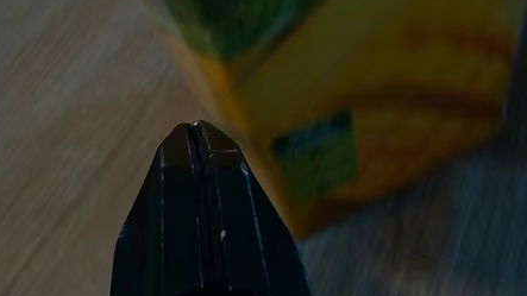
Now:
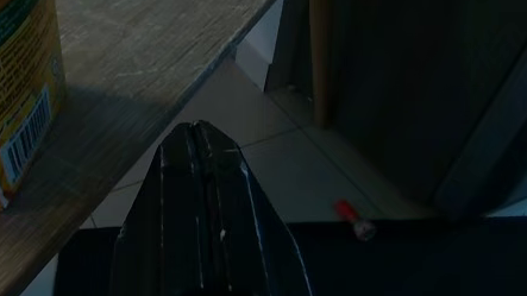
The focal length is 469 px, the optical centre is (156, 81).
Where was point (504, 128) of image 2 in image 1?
out of view
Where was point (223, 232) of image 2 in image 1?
on the gripper
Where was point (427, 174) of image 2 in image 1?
out of view
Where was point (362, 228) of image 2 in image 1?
out of view
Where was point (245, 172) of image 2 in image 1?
on the gripper
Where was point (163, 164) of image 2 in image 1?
on the gripper
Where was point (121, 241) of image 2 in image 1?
on the gripper
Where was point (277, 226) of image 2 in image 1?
on the gripper
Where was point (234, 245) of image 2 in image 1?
on the gripper
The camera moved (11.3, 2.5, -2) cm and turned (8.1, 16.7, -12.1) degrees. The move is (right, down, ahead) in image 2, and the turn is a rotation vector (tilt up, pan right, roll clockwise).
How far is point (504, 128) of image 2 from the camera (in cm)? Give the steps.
Same point in image 1: out of view, so can't triangulate
Estimated depth ≈ 82.4 cm
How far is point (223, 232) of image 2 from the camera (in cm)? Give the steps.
Same point in image 1: it moves with the camera, so can't triangulate
Estimated depth ≈ 7.0 cm
